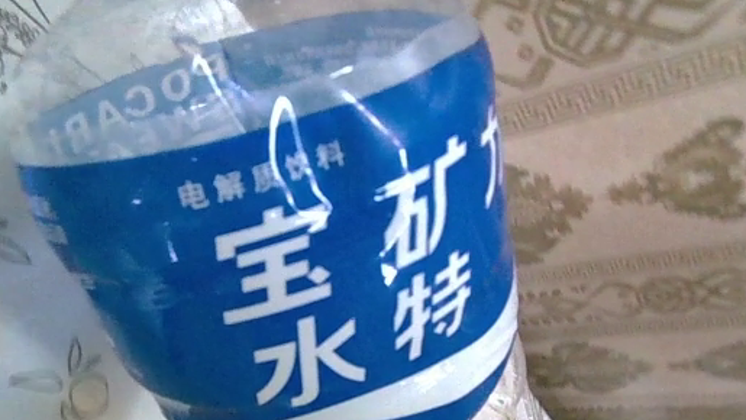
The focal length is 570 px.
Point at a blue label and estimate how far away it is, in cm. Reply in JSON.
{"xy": [300, 278], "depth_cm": 5.6}
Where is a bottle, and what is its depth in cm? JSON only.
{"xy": [258, 141], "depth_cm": 5.2}
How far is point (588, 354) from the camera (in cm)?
29.7
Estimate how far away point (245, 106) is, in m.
0.05
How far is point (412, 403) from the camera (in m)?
0.07
